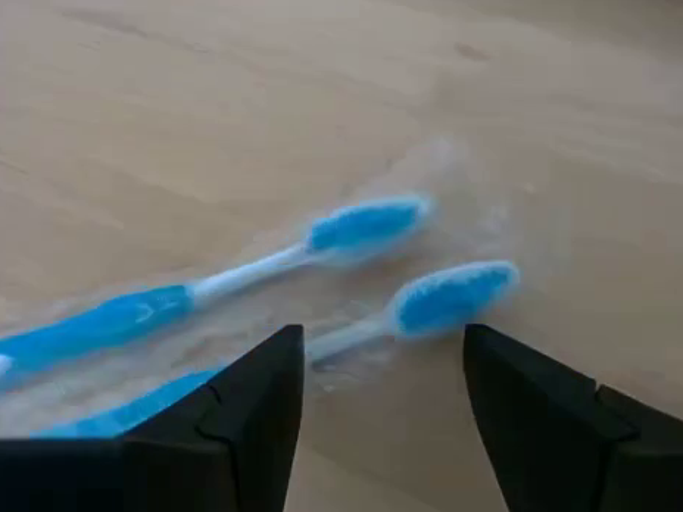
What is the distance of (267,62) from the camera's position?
0.152m

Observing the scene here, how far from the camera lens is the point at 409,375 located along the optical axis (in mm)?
115

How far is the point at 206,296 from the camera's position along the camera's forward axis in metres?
0.128

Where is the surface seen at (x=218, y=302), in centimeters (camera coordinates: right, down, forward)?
(-3.3, 1.3, 12.8)

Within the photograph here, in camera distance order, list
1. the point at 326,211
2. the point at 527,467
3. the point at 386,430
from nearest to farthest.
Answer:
the point at 527,467
the point at 386,430
the point at 326,211

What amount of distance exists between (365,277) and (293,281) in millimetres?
19

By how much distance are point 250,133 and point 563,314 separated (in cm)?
10.1

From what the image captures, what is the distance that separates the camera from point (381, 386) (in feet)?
0.378

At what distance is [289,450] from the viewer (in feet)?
0.283

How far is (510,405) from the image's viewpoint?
0.082 metres

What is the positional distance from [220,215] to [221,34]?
6.7cm

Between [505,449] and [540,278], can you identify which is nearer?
[505,449]

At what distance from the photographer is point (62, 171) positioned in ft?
0.490

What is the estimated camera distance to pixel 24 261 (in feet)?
0.461

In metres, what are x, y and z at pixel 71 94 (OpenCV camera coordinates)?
(-0.092, -0.055, 0.159)

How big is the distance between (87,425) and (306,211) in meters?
0.079

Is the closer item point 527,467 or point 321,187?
point 527,467

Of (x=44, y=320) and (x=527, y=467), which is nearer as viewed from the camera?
(x=527, y=467)

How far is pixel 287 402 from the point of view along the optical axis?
84 mm

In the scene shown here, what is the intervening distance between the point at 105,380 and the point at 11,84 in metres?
0.115

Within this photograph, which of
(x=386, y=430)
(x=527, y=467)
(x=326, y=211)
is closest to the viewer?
(x=527, y=467)

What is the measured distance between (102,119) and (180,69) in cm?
3.0

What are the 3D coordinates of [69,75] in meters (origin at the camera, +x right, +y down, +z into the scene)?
(-0.094, -0.062, 0.162)
